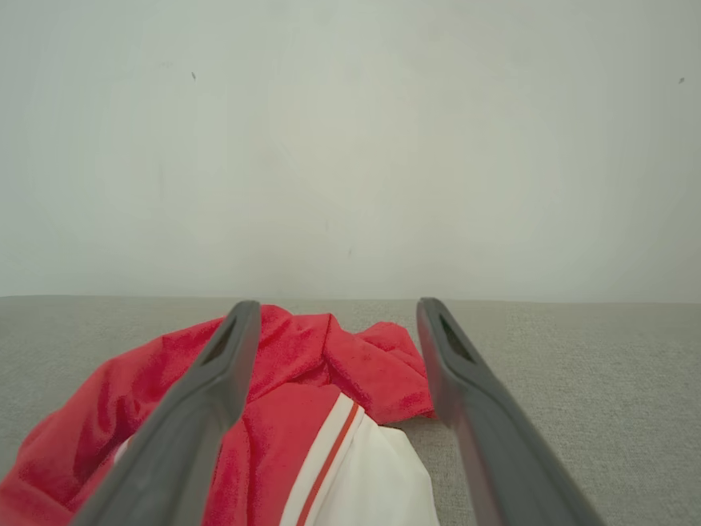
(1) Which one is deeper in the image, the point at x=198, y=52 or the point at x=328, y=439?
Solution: Probably the point at x=198, y=52.
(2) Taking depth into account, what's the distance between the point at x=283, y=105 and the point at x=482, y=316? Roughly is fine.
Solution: 0.37 m or so.
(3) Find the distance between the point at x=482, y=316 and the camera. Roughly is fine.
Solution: It's 0.38 m away.
